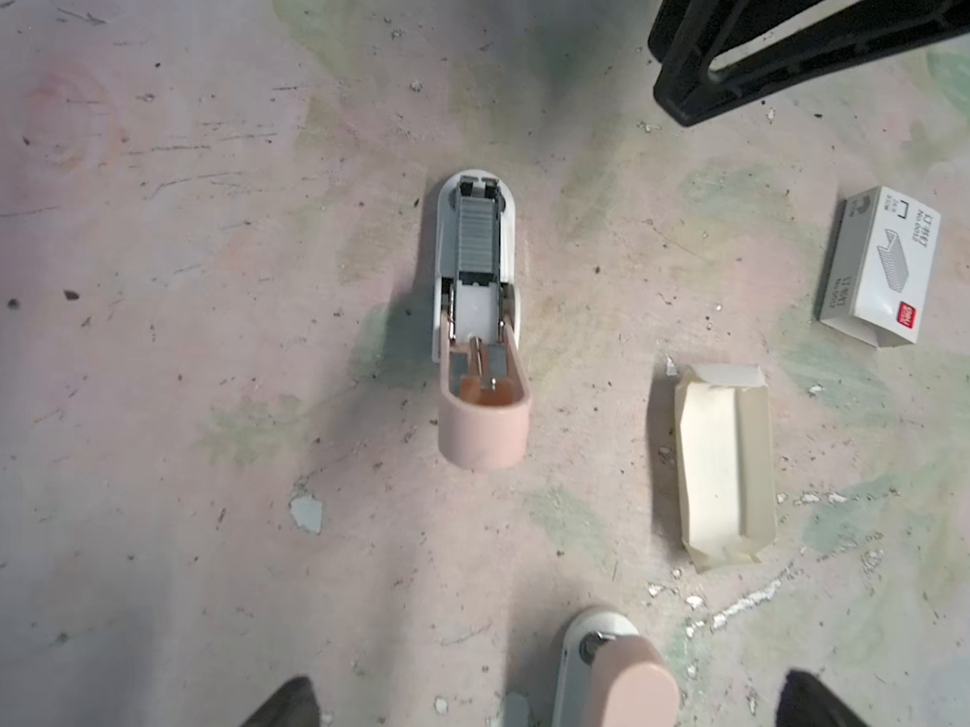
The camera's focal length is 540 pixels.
How far is the staples located at (x=476, y=237) from where the fingertips are?
[A] 134 millimeters
[B] 259 millimeters
=> [A]
How far is the open stapler located at (x=478, y=325) from where the fingertips are?
[A] 172 millimeters
[B] 112 millimeters
=> [B]
How far is the cardboard tray located at (x=723, y=464) from where the fingertips are?
[A] 135 millimeters
[B] 74 millimeters
=> [A]
How far is the staple box located at (x=882, y=266) from where the fingertips are?
[A] 137 millimeters
[B] 204 millimeters
=> [B]
